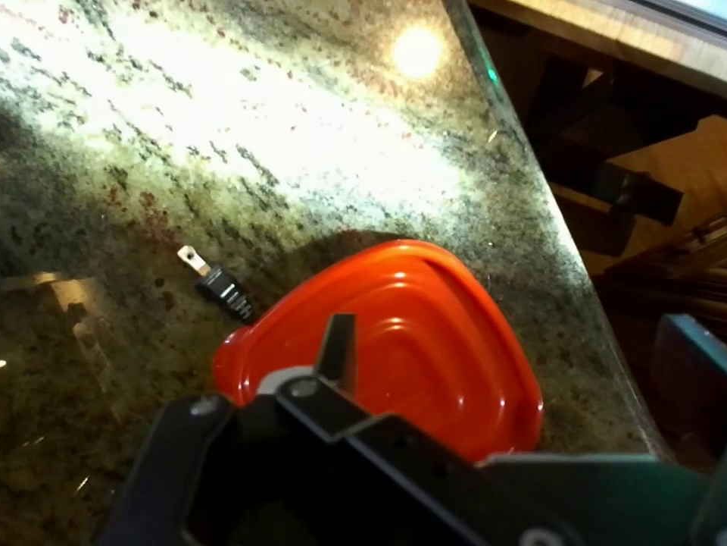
- how about the red lid @ (432, 364), is it farther than 10 in from the camera
- Yes.
- Which is farther away in this picture, the point at (73, 332) or the point at (536, 510)?
- The point at (73, 332).
- Give the depth of the black plug @ (224, 292) relative to the camera. Use inches. Round it.
- About 12 in.
- Find the distance between the point at (488, 155) and the camera. Use inches. Round it.
- About 12 in.
